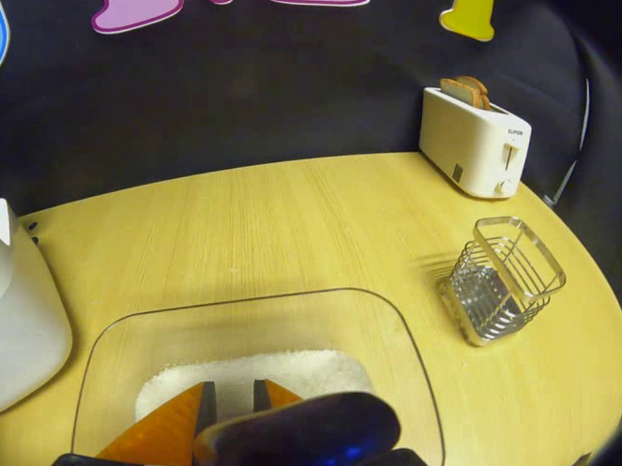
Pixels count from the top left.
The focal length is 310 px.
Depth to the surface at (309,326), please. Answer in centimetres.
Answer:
Maybe 29.4 centimetres.
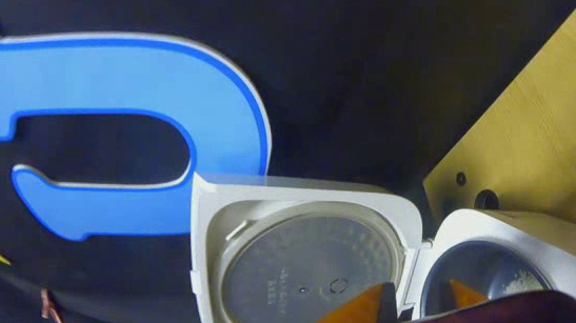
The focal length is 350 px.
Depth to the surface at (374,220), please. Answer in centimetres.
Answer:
Maybe 30.4 centimetres.
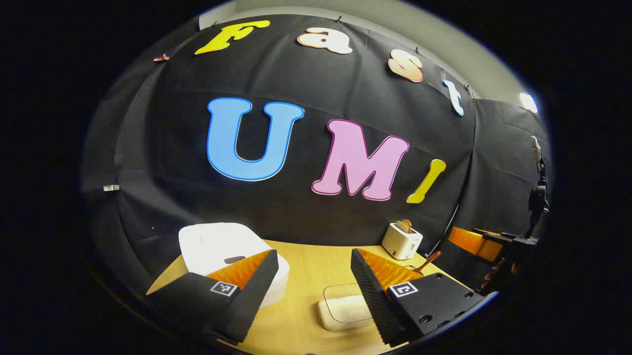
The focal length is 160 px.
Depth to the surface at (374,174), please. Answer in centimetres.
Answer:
Maybe 57.3 centimetres.
